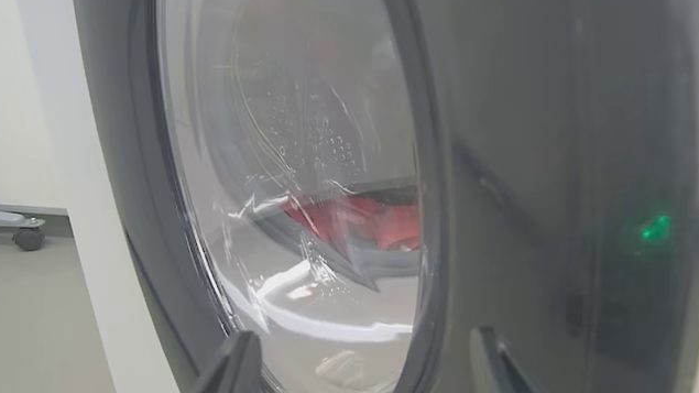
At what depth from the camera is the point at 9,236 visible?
1.154 metres

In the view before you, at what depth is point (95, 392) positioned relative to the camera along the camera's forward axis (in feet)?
2.430

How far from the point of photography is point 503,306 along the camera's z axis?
0.354ft

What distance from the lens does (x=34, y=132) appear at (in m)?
1.058

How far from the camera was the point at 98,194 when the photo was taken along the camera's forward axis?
0.495m

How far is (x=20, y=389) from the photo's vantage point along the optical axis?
73.9cm

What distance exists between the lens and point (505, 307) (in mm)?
107

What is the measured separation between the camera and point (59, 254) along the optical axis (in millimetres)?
1128

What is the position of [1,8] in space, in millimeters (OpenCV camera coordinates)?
(-598, -323, 977)

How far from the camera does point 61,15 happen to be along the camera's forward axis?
17.39 inches
